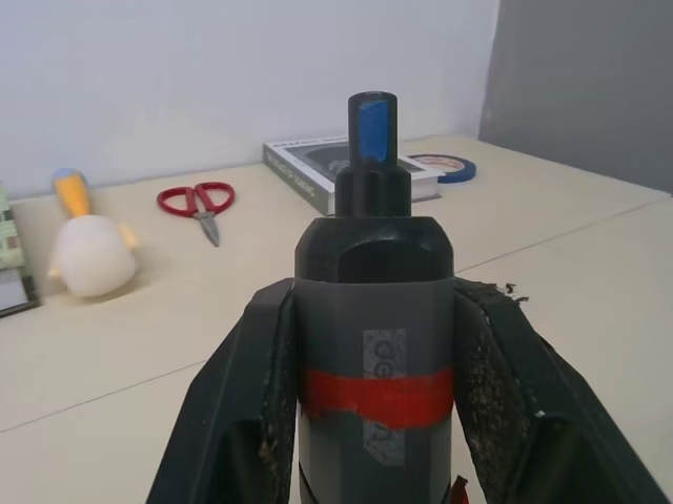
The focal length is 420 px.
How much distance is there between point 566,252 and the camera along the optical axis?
38.3cm

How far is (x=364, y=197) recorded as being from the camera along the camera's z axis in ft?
0.266

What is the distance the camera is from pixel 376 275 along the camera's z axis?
0.245 ft

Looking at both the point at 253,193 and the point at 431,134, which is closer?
the point at 253,193

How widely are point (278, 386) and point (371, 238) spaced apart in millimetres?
30

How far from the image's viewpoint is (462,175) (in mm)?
552

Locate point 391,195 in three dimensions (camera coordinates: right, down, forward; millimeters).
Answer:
(11, -12, 81)

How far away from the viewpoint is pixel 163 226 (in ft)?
1.409

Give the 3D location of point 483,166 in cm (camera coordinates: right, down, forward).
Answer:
(22.1, -13.4, 62.2)

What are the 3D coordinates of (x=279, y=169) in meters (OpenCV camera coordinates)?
(-0.078, -0.117, 0.566)

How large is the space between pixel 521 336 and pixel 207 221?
40.8 centimetres

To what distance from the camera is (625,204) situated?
0.492 metres

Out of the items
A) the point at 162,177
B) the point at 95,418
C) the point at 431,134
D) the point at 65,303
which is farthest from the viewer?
the point at 431,134

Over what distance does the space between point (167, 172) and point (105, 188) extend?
0.082 m

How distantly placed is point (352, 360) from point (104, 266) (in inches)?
11.11

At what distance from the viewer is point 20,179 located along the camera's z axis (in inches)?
19.07

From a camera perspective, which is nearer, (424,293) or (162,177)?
(424,293)

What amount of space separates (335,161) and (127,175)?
277 mm

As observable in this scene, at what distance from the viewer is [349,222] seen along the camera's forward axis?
0.258 ft

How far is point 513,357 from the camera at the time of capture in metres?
0.064

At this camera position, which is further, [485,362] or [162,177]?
[162,177]

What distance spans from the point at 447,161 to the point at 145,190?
419 millimetres

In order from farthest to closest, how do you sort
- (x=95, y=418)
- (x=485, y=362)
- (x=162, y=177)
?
(x=162, y=177) > (x=95, y=418) > (x=485, y=362)
